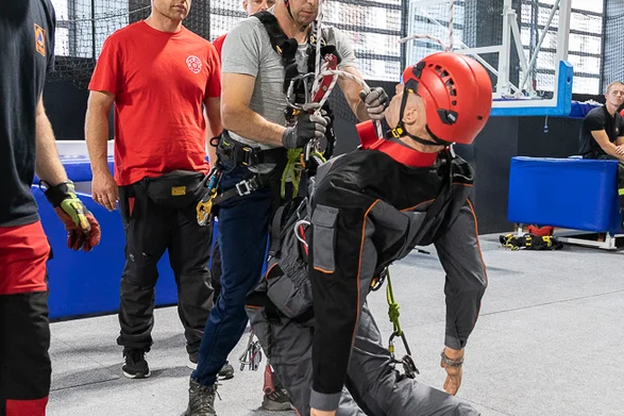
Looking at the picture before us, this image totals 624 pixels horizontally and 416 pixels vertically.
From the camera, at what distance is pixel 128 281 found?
3.18 metres

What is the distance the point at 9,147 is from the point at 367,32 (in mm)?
6434

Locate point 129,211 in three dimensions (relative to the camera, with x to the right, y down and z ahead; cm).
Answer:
(-77, 1, 315)

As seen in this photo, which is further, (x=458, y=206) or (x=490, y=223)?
(x=490, y=223)

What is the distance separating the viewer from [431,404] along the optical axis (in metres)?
2.04

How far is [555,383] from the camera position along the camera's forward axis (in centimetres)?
308

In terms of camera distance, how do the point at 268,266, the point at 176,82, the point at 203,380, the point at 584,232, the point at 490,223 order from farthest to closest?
the point at 490,223 → the point at 584,232 → the point at 176,82 → the point at 203,380 → the point at 268,266

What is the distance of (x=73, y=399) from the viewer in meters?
2.85

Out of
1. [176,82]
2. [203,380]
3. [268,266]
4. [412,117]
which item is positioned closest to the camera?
[412,117]

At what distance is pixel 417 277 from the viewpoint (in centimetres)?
562

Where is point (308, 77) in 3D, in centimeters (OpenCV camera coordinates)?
(-1, -42, 241)

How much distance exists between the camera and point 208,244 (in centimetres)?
317

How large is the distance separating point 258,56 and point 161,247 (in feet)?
3.68

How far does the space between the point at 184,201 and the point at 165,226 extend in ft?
0.48

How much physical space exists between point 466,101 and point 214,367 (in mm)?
1341

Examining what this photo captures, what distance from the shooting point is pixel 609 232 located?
7129 mm

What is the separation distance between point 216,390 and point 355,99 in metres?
1.13

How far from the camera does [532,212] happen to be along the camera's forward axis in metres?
7.67

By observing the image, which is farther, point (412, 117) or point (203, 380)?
point (203, 380)

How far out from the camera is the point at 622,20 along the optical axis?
1043 centimetres

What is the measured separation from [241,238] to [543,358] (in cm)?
176

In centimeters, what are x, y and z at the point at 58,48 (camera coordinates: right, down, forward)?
(-211, -133, 621)
